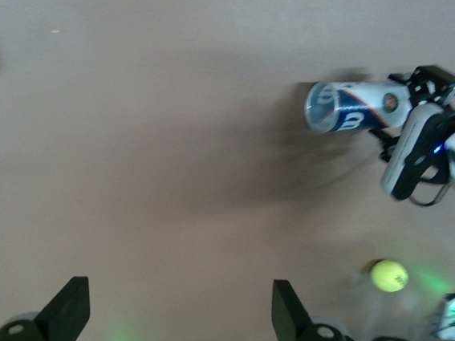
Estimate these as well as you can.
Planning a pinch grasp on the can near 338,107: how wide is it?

approx. 6.5 cm

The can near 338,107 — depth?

approx. 42.4 cm

